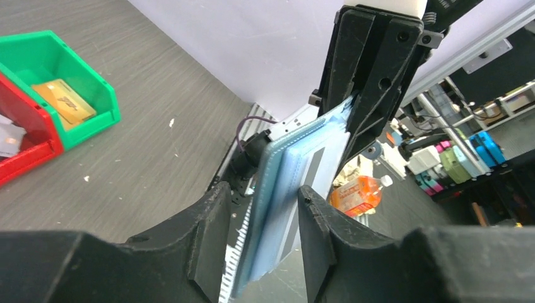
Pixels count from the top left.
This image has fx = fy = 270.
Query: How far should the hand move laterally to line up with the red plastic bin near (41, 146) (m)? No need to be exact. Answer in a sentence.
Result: In the left-right direction, the red plastic bin near (41, 146) is displaced from the claw by 0.32m left.
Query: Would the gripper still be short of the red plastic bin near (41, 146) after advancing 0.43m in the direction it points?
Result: No.
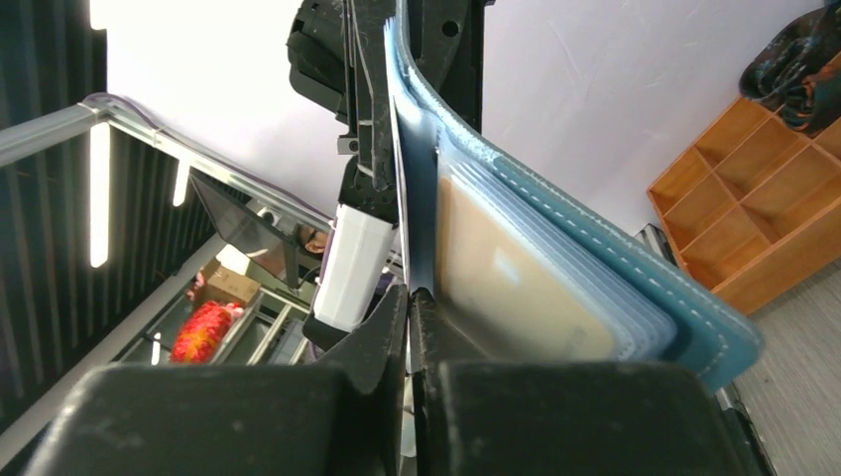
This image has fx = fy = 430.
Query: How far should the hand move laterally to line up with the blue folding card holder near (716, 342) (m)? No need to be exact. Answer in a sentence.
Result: In the left-right direction, the blue folding card holder near (716, 342) is displaced from the claw by 0.05m right.
